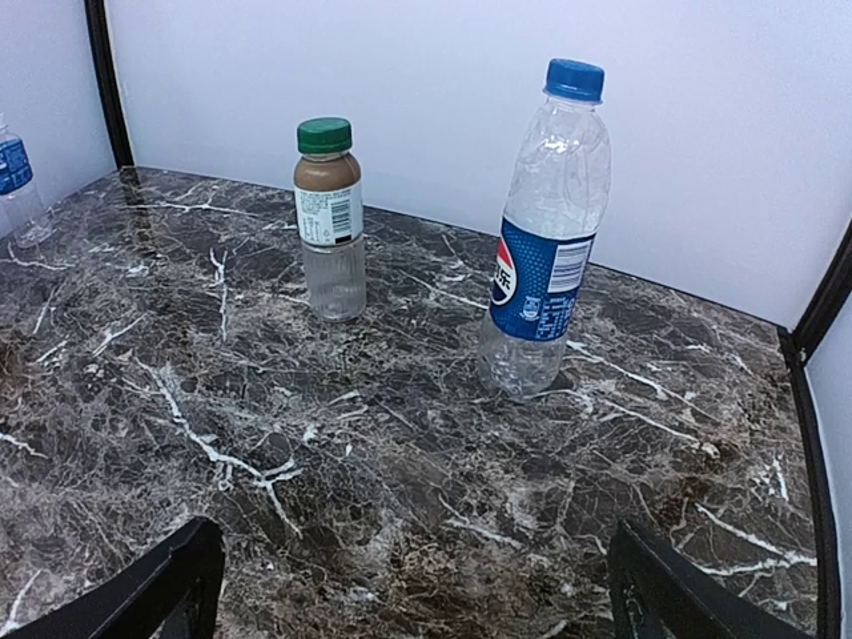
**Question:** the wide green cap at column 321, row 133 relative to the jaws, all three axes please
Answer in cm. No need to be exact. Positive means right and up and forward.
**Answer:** -7, 8, 26

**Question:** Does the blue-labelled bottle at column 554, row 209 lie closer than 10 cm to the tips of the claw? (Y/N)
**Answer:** N

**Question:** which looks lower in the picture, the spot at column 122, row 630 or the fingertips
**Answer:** the spot at column 122, row 630

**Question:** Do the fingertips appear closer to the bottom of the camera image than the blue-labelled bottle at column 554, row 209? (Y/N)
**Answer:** Y

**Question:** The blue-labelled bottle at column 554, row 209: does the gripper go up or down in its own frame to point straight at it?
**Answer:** up

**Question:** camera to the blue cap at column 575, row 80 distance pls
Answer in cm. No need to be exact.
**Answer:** 20

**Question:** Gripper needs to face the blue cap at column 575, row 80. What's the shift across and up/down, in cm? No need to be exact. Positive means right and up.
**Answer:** 8, 11

